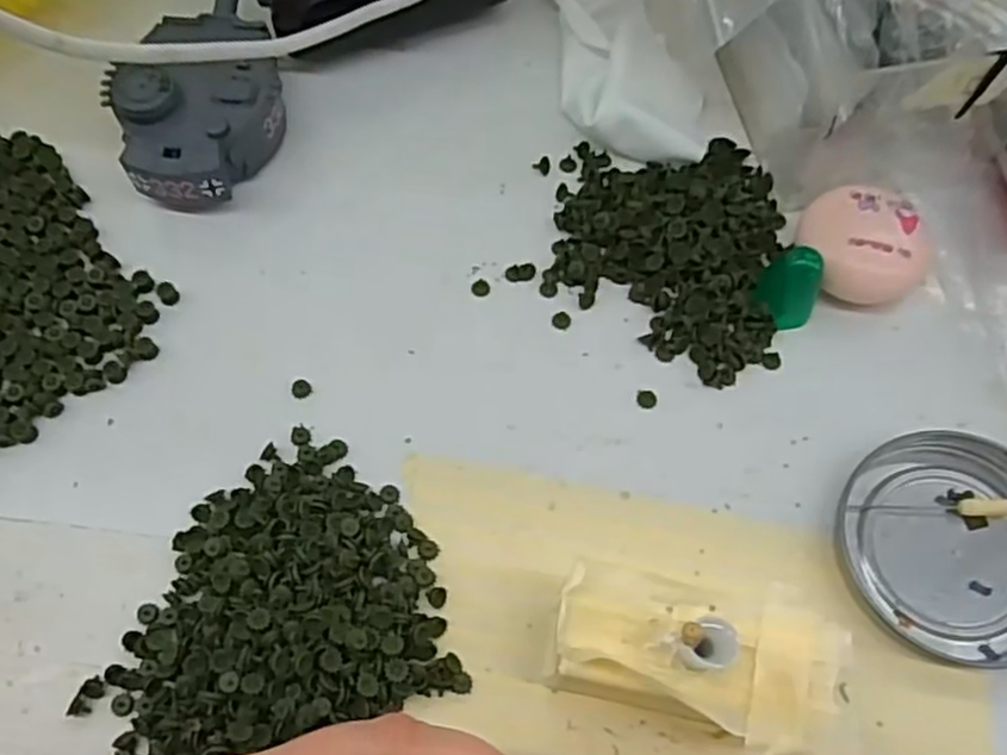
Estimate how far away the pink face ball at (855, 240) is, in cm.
30.7
